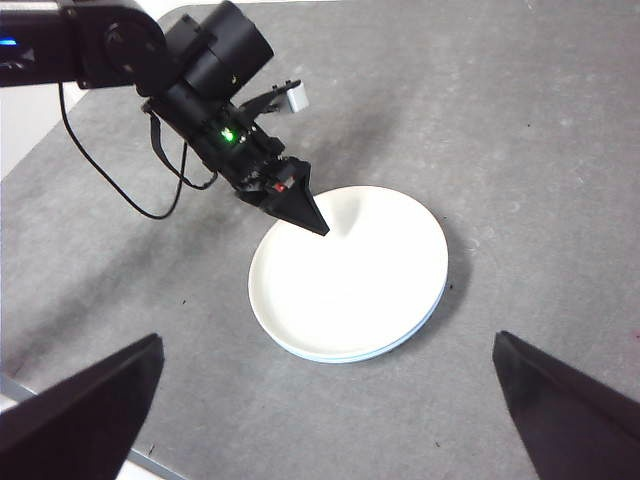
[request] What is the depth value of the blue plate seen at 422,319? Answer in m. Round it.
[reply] Approximately 0.41 metres.
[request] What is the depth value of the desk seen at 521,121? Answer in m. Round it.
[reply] Approximately 0.55 metres.
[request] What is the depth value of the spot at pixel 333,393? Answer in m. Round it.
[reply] Approximately 0.42 metres.
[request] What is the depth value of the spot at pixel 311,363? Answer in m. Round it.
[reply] Approximately 0.44 metres.
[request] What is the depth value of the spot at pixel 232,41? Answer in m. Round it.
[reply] Approximately 0.36 metres.
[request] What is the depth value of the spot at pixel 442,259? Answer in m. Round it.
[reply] Approximately 0.43 metres.
